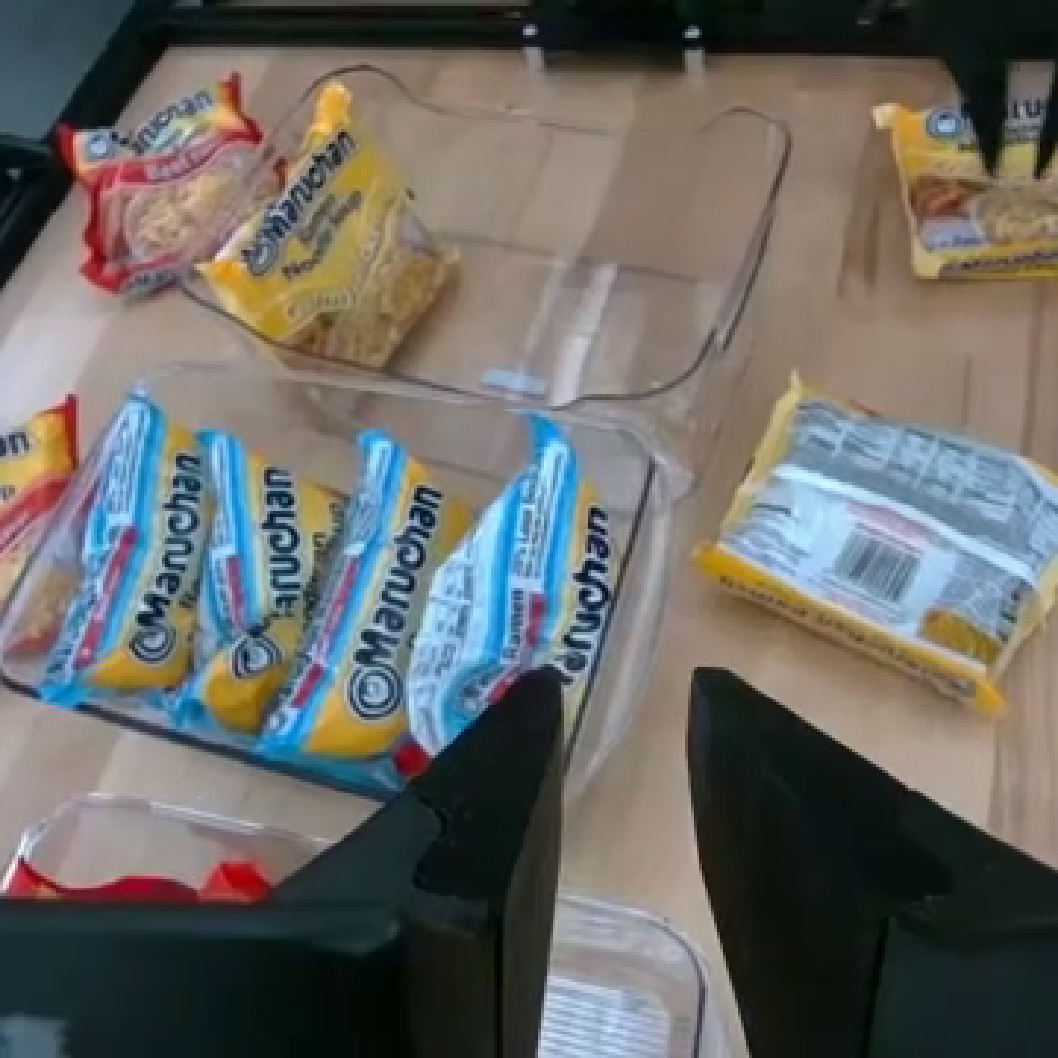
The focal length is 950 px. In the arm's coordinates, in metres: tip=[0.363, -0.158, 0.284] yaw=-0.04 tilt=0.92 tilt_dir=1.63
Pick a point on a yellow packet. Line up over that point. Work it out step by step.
Yellow packet: at (965, 213)
Going straight down, the gripper lands at: (658, 1001)
Error right in the picture ≈ 0.174 m
Error up in the picture ≈ 0.341 m
Picture right, in the arm's axes = (cos(yaw), sin(yaw)) = (cos(-0.04), sin(-0.04)) = (0.999, -0.040)
Picture up, in the arm's axes = (-sin(yaw), cos(yaw)) = (0.040, 0.999)
Move = error right × picture right + error up × picture up = 0.174 × (0.999, -0.040) + 0.341 × (0.040, 0.999) = (0.187, 0.334) m
Goal = tip + move = (0.363, -0.158) + (0.187, 0.334) = (0.550, 0.176) m
Length of the move = √(0.187² + 0.334²) = 0.383 m
Lined up already (within 0.02 m)? 0.383 ≥ 0.02, so no
